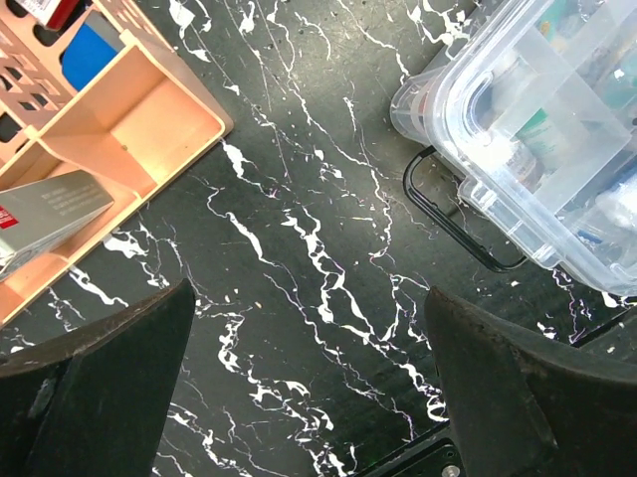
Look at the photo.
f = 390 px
Q: The lid: still ahead of the fingertips after they advance 5 cm in the direction they face?
A: Yep
Q: Say whether the arm needs to shift left or right to align with the lid.
A: I'd say right.
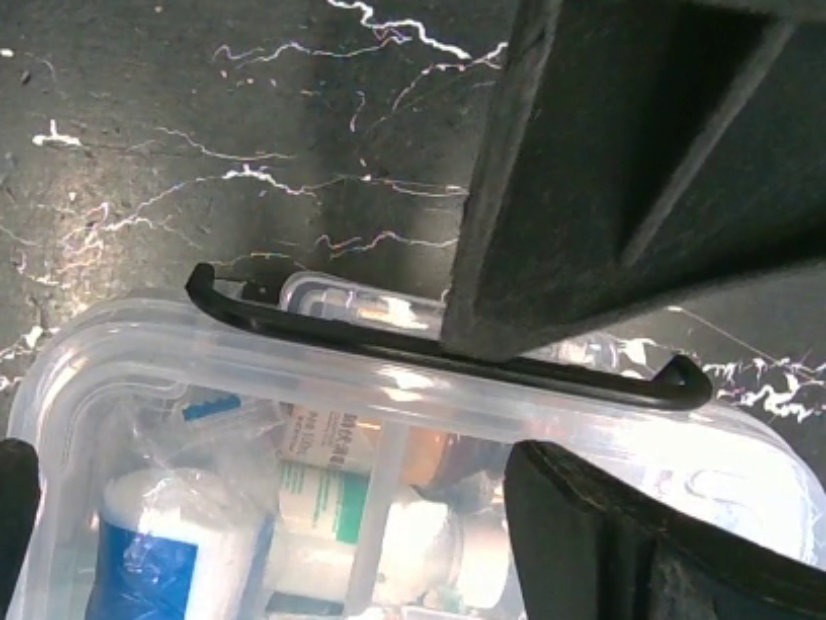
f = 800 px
Q: The dark handle at 679,390: still ahead of the fingertips after they advance 3 cm in the direction they face?
A: Nope
Q: Say whether the arm needs to shift left or right to align with the blue label at 134,618.
A: I'd say left.
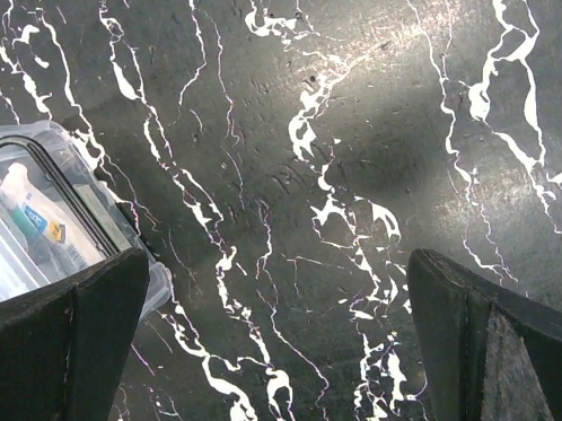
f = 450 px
Q: The blue label: still ahead of the fingertips after they advance 4 cm in the direction they face?
A: Yep
Q: Say whether the arm needs to shift left or right to align with the blue label.
A: I'd say left.
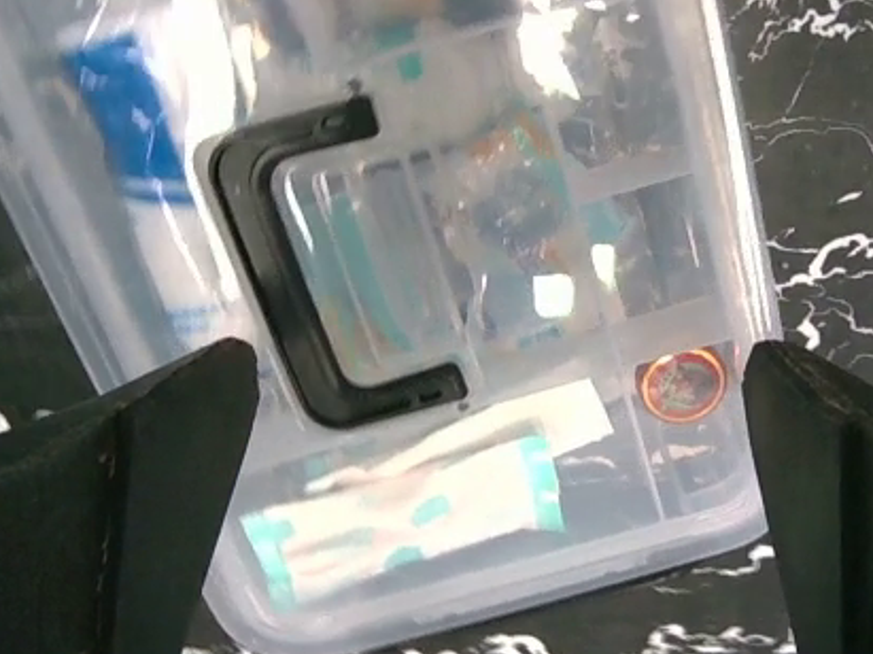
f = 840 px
Q: The kit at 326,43: still ahead of the fingertips after they advance 10 cm in the direction they face?
A: Nope
Q: Say whether the arm needs to shift left or right to align with the dark handle.
A: I'd say left.
